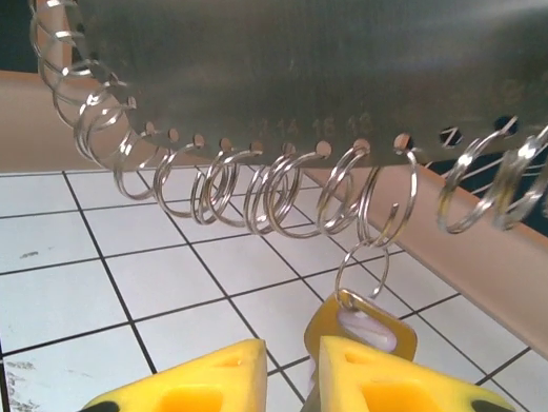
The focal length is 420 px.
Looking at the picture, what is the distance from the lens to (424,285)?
0.54 meters

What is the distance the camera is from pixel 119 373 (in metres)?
0.33

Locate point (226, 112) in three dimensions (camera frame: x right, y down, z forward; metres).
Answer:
(-0.012, -0.025, 0.110)

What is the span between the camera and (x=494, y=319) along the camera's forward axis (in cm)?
52.2

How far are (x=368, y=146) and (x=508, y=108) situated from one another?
28mm

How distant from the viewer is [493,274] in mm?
543

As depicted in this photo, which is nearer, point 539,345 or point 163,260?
point 163,260

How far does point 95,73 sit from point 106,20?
0.054 feet

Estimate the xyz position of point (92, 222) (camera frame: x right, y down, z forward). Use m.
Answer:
(-0.216, 0.020, 0.497)

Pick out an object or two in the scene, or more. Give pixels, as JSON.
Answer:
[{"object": "yellow-tagged key", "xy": [372, 327]}]

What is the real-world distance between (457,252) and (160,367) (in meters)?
0.43

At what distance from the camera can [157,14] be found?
109mm

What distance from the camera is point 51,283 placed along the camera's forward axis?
0.40 metres

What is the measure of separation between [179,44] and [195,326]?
0.33 m

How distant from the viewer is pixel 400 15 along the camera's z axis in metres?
0.08

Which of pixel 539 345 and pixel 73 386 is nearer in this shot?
pixel 73 386

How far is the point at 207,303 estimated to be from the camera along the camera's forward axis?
0.42 metres

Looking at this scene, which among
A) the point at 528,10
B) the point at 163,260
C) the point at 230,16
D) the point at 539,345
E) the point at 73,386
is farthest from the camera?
the point at 539,345
